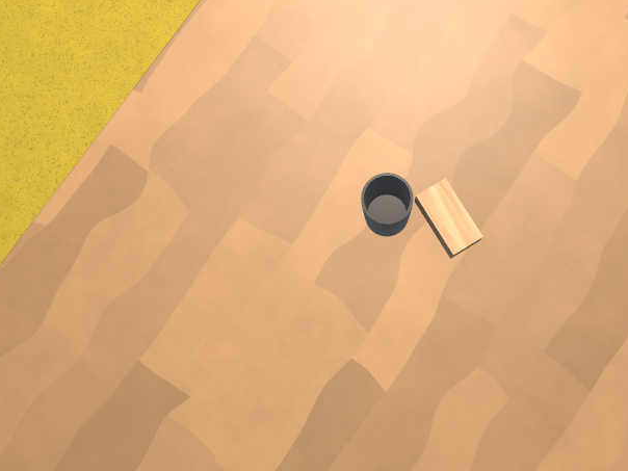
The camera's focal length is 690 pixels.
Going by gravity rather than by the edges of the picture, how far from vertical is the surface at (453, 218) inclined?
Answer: 90 deg
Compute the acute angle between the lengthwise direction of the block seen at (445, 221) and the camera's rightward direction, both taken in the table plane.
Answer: 60 deg
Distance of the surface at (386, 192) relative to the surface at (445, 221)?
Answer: 6.5 cm
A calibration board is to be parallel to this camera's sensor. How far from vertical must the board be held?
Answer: 80 deg
